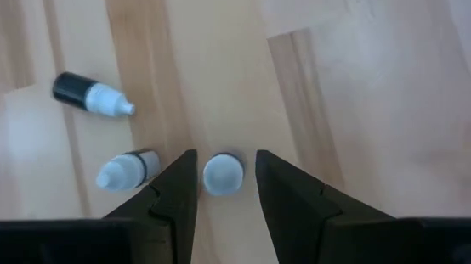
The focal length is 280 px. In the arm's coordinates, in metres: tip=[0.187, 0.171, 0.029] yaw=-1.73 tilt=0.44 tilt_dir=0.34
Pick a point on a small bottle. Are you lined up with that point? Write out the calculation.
Small bottle: at (133, 167)
Where the gripper would land: (237, 148)
Offset right in the picture: about -0.047 m
Offset up in the picture: about -0.008 m
Picture right, in the arm's axes = (cos(yaw), sin(yaw)) = (cos(-1.73), sin(-1.73)) = (-0.159, -0.987)
Picture up, in the arm's axes = (-sin(yaw), cos(yaw)) = (0.987, -0.159)
Move = offset right * picture right + offset up * picture up = -0.047 * (-0.159, -0.987) + (-0.008) * (0.987, -0.159) = (0.000, 0.048) m
Target = tip + move = (0.187, 0.171) + (0.000, 0.048) = (0.187, 0.219) m
Length of the move = sqrt(0.000^2 + 0.048^2) = 0.048 m
Lined up (within 0.02 m)? 0.048 >= 0.02, so no
